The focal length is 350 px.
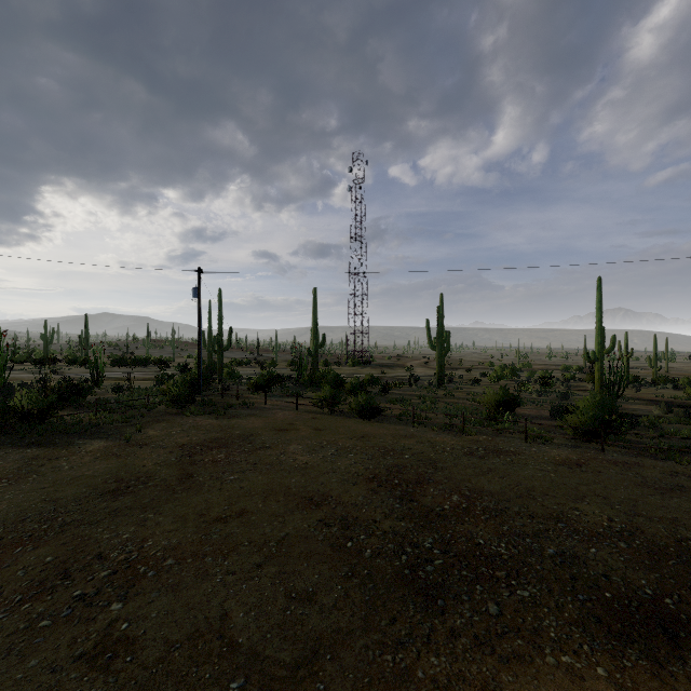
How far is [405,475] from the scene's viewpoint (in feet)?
32.4

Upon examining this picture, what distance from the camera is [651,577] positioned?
5508 mm

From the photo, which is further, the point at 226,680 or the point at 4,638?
the point at 4,638

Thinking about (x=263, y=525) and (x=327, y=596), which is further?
(x=263, y=525)

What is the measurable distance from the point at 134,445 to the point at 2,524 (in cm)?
573

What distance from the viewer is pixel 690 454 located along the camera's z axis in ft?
42.0

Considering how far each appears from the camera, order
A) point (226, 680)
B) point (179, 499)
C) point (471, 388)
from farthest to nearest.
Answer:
1. point (471, 388)
2. point (179, 499)
3. point (226, 680)

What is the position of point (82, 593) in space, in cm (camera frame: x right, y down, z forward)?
(-393, 371, 517)

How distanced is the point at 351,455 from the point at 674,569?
26.4 ft

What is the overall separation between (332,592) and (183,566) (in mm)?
2569

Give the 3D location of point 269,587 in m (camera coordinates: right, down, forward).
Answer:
(-1.15, 3.66, 5.22)

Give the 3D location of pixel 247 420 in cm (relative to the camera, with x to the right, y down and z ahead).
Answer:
(-505, 388, 1784)

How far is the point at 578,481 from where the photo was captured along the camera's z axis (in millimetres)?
9727

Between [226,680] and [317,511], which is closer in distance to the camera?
[226,680]

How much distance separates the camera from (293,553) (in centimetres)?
615

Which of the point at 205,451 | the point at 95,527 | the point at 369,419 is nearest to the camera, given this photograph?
the point at 95,527

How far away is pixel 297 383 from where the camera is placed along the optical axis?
3156cm

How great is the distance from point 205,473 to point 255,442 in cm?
366

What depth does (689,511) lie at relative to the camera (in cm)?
785

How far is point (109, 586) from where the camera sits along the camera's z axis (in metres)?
5.32

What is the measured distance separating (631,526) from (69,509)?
39.9 ft

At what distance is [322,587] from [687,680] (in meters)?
4.38

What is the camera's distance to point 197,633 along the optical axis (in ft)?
14.6
